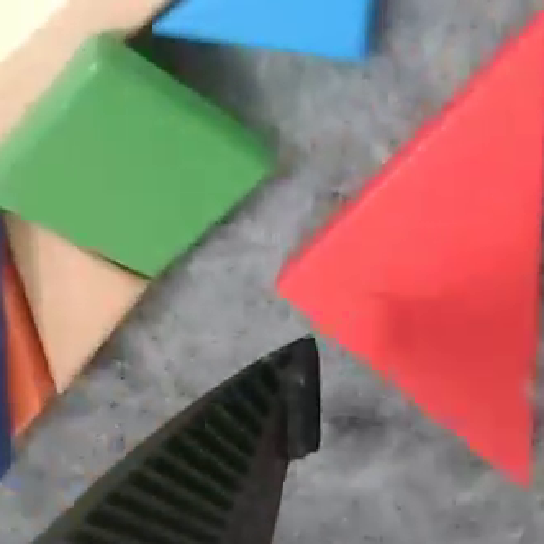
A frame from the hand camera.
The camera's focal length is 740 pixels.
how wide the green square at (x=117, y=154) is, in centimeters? 3.6cm
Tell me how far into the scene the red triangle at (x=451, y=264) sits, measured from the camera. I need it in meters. 0.139m
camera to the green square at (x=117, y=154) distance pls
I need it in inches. 4.9in
